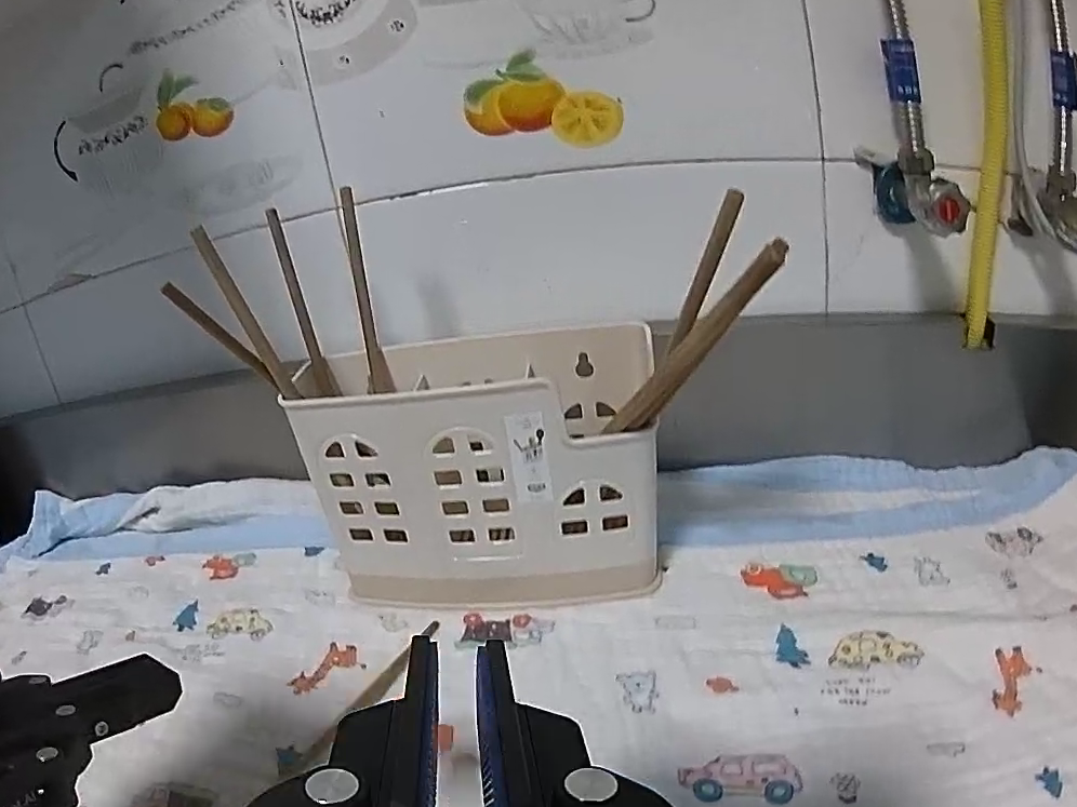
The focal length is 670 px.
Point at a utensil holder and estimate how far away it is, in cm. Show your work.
Location: (470, 485)
Endpoints: (318, 495), (655, 459)
Size in the image = sqrt((655 - 318)^2 + (495 - 459)^2) = 339 px
Real size: about 18.6 cm
Depth = focal length * real size / size in the image = 670 * 18.6 / 339 = 36.8 cm
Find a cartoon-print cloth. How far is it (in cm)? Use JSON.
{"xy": [981, 685], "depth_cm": 24.8}
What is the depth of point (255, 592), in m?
0.444
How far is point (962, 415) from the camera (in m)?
0.385
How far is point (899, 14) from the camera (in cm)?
24.6
